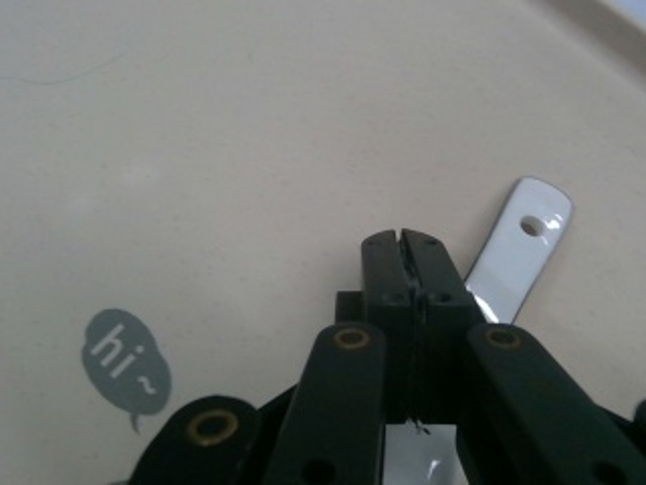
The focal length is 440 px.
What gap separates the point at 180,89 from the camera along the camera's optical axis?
0.15m

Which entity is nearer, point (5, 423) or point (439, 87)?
point (5, 423)

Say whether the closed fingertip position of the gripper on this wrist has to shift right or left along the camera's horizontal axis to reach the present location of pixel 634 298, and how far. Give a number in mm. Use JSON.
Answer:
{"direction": "right", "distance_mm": 66}

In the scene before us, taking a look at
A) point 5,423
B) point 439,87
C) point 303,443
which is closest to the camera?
point 303,443

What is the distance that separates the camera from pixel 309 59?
5.97 inches

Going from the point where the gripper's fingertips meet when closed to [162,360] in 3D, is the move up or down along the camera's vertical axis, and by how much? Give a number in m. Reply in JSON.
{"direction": "down", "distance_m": 0.025}

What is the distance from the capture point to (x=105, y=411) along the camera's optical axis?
11.7 cm

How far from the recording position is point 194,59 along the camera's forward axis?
15.7 centimetres

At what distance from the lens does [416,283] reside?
83 mm

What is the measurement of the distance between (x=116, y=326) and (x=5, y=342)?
3.0 centimetres

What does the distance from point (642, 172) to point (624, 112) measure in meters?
0.02

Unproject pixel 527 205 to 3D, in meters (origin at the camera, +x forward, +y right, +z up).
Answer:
(0.124, 0.060, 0.011)

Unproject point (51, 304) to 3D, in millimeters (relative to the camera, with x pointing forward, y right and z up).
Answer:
(129, -76, -17)

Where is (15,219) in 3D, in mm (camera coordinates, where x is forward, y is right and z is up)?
(140, -93, 7)

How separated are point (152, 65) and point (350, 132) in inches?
2.96

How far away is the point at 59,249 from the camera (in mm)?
135

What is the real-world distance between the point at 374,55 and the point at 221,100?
54 mm

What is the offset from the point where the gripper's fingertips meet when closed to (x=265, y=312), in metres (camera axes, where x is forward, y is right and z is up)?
(0.010, -0.034, -0.013)

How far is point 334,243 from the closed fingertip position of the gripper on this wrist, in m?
0.02

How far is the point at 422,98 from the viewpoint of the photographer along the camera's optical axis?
0.14 m

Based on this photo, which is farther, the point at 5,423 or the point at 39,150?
the point at 39,150

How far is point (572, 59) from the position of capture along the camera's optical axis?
5.54 inches

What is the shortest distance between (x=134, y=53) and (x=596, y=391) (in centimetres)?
18.0

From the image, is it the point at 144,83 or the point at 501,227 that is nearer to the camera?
the point at 501,227

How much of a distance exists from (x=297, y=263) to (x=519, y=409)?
81mm

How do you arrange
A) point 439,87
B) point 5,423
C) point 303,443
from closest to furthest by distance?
point 303,443 < point 5,423 < point 439,87

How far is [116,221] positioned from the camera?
0.14 meters
